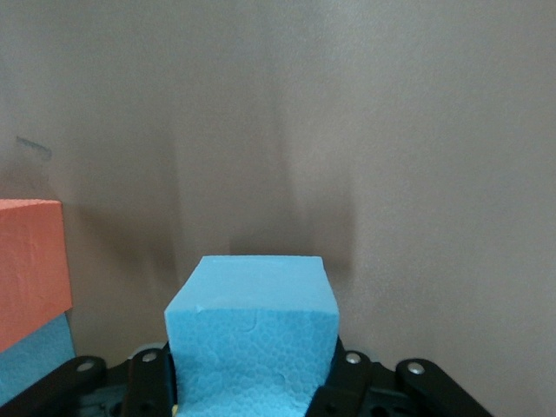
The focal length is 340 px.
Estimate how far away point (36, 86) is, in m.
0.17
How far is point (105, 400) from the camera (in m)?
0.10
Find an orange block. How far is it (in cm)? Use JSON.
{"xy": [36, 291], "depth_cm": 16.4}
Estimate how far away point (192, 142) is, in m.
0.17
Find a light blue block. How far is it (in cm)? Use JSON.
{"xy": [252, 321], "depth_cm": 11.1}
